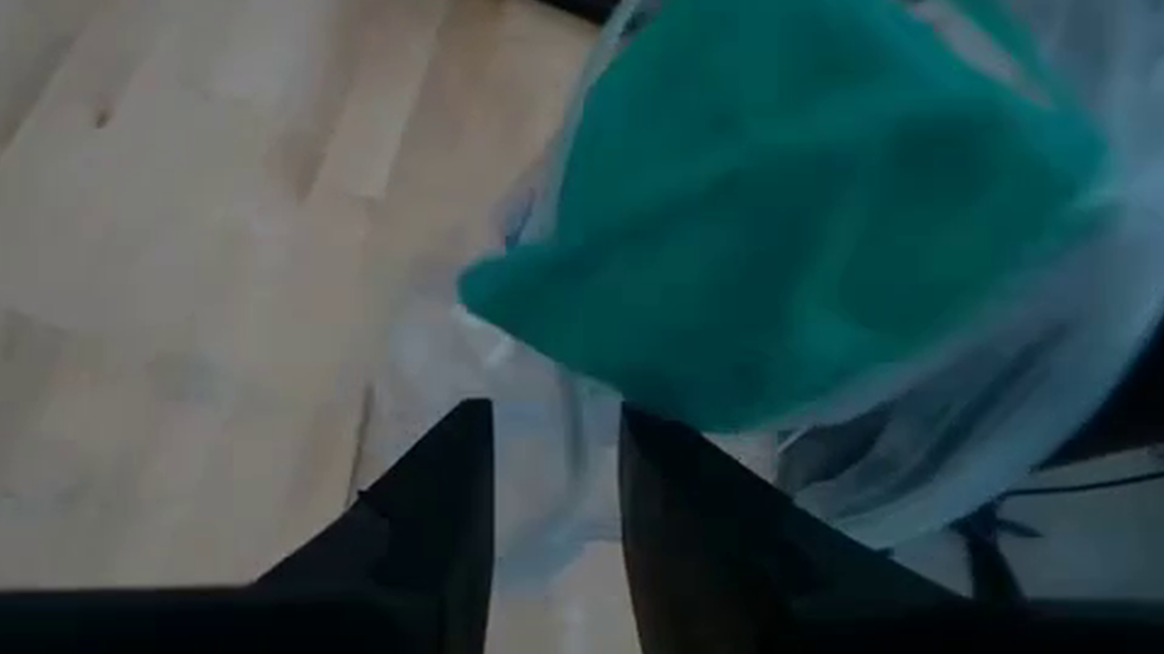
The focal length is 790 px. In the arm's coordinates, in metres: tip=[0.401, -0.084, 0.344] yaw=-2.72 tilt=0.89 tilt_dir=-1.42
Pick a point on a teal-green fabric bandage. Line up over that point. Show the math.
Teal-green fabric bandage: pixel (781, 198)
Where the gripper would land: (547, 432)
Offset right in the picture ≈ 0.013 m
Offset up in the picture ≈ 0.017 m
Picture right, in the arm's axes = (cos(yaw), sin(yaw)) = (cos(-2.72), sin(-2.72)) = (-0.912, -0.409)
Picture up, in the arm's axes = (-sin(yaw), cos(yaw)) = (0.409, -0.912)
Move = offset right × picture right + offset up × picture up = 0.013 × (-0.912, -0.409) + 0.017 × (0.409, -0.912) = (-0.005, -0.021) m
New position = tip + move = (0.401, -0.084) + (-0.005, -0.021) = (0.396, -0.105) m
Distance to move = √((-0.005)² + (-0.021)²) = 0.022 m
Lined up to begin with (within 0.02 m)? 0.022 ≥ 0.02, so no
